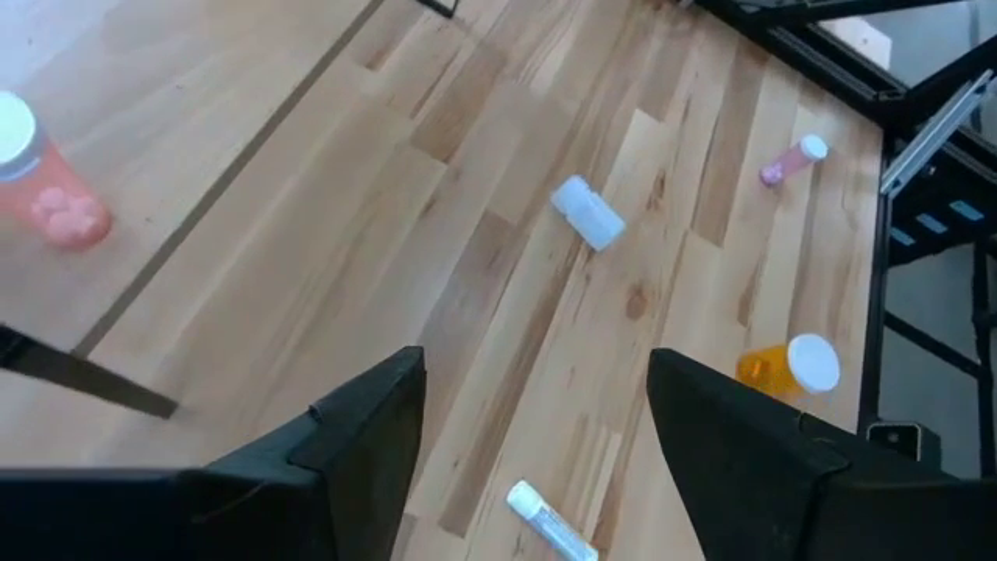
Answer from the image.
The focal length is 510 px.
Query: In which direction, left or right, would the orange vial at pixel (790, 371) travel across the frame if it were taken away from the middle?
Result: Right.
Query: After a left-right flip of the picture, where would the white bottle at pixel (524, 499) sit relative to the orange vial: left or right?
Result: Right.
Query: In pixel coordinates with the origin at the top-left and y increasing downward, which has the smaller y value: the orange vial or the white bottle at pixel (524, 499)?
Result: The orange vial.
